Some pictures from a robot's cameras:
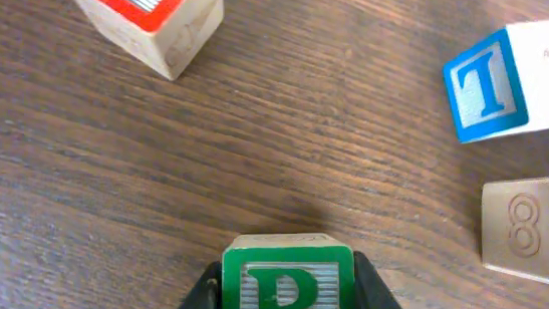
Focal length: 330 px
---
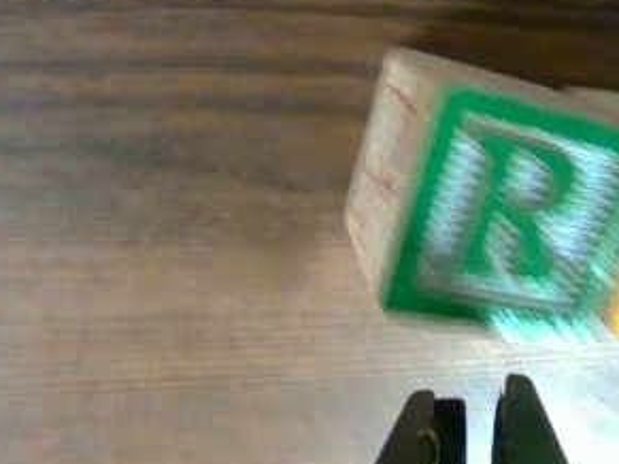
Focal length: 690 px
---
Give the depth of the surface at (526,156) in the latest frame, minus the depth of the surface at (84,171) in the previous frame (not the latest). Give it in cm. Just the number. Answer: -3
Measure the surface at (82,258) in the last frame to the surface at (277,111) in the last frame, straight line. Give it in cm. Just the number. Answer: 4
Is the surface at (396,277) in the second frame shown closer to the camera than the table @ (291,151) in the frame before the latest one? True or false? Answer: True
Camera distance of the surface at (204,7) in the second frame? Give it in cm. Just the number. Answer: 10
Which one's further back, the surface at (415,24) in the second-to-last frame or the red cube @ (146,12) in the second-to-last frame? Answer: surface at (415,24) in the second-to-last frame
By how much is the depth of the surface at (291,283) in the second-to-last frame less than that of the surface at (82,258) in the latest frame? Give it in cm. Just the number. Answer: 4
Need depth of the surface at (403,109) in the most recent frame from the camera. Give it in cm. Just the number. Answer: 9
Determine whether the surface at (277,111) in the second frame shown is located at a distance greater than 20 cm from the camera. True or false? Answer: False
